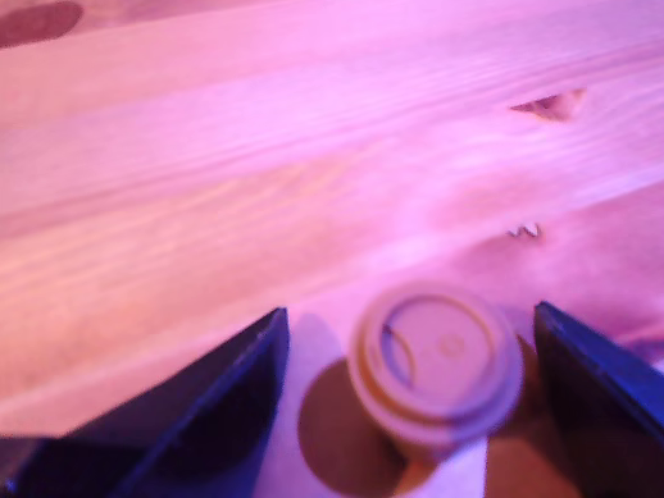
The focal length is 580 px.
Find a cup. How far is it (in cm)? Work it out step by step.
Pixel: (435, 356)
Opposite edges: (394, 289), (476, 438)
Size in pixels = √((476 - 394)² + (438 - 289)²) = 170 px
Real size ≈ 3.0 cm
Depth = focal length × real size / size in pixels = 580 × 3.0 / 170 = 10.2 cm
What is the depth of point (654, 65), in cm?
20.9
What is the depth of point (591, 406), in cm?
9.6
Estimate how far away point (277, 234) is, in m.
0.15
